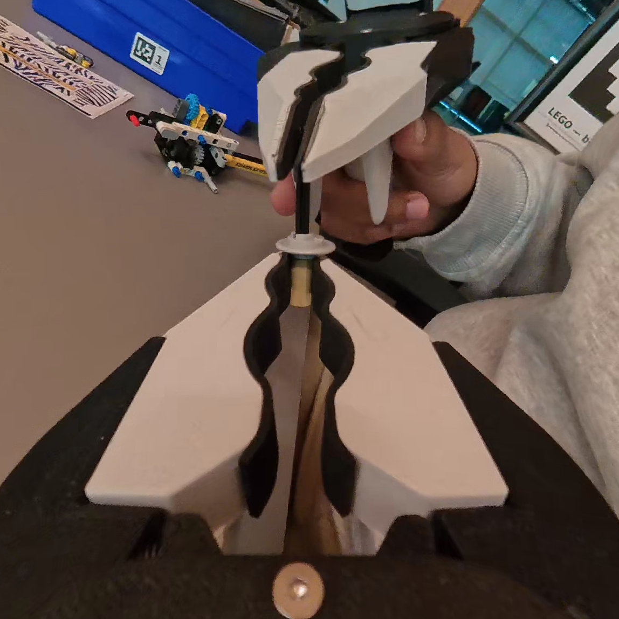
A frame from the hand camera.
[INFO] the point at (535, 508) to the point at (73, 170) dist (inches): 13
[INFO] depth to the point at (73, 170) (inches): 12
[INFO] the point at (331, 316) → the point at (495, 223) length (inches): 8
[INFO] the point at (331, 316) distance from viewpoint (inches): 4
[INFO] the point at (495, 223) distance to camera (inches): 11
